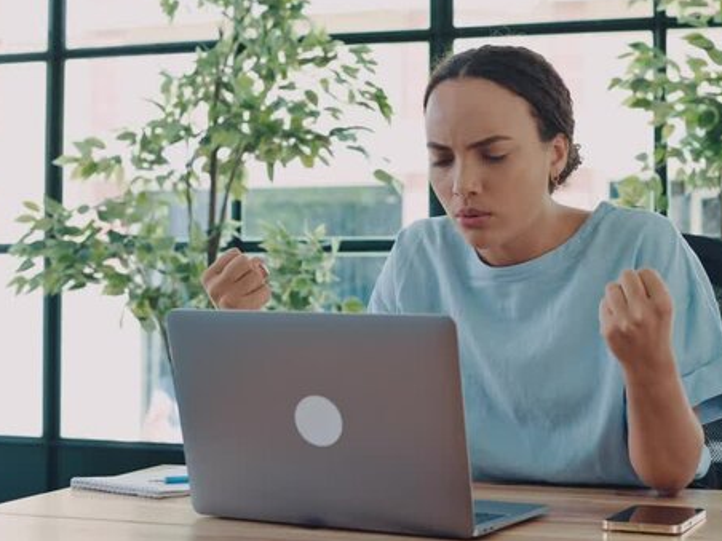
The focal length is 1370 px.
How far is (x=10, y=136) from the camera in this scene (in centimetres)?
408

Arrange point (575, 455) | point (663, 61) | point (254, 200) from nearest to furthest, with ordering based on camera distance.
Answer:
point (575, 455)
point (663, 61)
point (254, 200)

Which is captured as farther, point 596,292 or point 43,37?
point 43,37

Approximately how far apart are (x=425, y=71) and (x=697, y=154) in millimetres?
897

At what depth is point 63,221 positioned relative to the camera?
3.46 m

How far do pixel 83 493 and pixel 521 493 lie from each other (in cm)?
54

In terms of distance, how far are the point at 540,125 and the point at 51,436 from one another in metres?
2.44

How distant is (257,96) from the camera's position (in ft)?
10.8

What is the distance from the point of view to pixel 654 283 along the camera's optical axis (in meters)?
1.45

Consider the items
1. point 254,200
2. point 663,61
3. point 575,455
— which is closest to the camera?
point 575,455

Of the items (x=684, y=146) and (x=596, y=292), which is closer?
(x=596, y=292)

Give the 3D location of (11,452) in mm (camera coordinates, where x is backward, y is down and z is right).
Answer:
(-4039, 532, -1018)

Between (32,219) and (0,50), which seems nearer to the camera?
(32,219)

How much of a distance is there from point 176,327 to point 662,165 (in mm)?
1993

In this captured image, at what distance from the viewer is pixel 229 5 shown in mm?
3363

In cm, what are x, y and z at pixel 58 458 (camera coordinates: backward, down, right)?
(-400, 55, -88)

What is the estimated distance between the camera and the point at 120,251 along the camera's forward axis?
3386 mm

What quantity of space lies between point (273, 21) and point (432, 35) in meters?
0.49

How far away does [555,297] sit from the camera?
1.91 m

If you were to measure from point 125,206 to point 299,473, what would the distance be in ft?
7.05

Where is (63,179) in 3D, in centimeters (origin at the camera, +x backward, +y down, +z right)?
(-400, -26, -86)

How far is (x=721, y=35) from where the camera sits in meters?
3.34

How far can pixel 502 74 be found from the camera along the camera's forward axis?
1.94 metres
